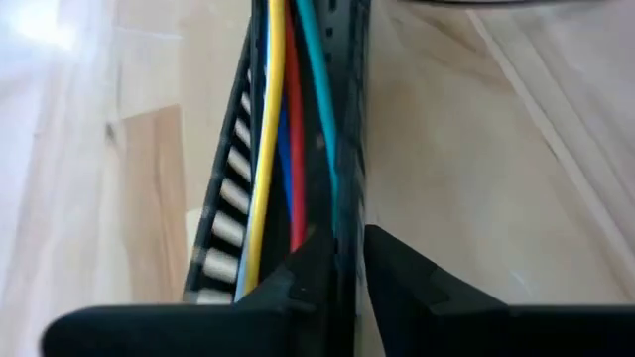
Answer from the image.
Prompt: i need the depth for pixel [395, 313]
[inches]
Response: 2.9 inches

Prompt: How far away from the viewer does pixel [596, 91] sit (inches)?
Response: 6.6 inches

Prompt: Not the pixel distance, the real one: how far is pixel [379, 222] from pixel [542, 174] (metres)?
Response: 0.082 metres

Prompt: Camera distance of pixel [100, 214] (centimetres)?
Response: 17.0 centimetres

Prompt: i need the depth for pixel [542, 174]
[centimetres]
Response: 15.3 centimetres

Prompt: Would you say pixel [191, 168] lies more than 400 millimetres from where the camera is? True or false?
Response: false

